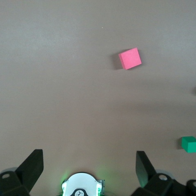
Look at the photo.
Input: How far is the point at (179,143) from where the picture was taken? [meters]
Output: 0.705 meters.
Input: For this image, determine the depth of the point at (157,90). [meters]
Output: 0.644 meters.
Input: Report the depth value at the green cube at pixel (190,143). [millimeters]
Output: 650 millimeters.
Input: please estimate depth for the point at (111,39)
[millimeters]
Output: 595 millimeters.
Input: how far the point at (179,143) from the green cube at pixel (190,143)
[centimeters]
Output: 6.1 centimeters.
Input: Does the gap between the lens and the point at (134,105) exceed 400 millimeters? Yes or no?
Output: Yes.
